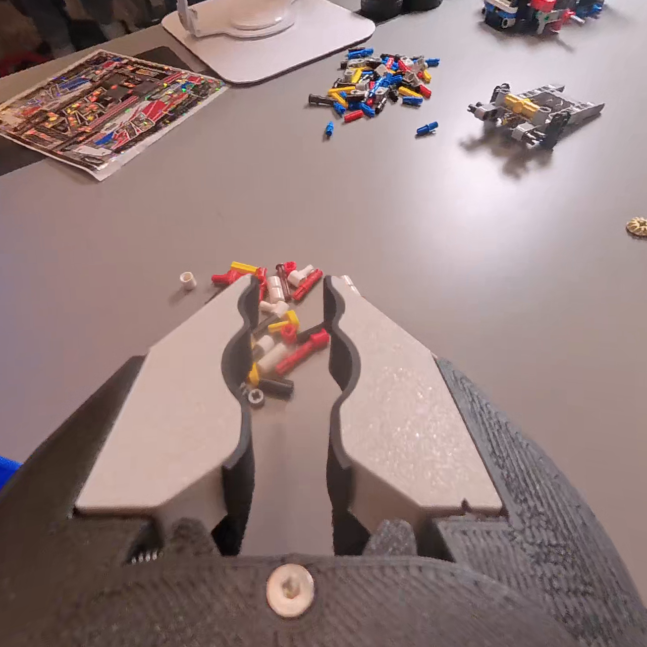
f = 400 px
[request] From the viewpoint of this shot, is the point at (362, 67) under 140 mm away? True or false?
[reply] False.
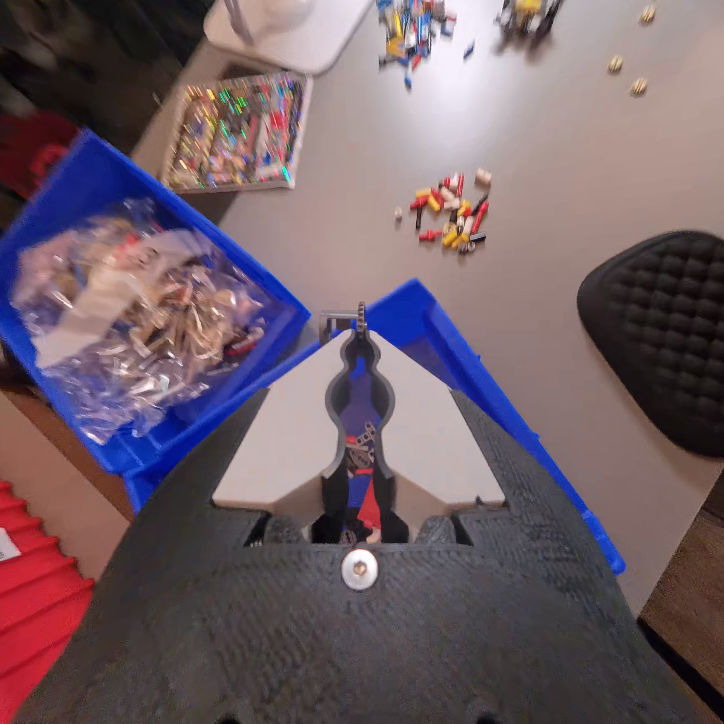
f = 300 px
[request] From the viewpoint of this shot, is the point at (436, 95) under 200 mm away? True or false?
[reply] False.
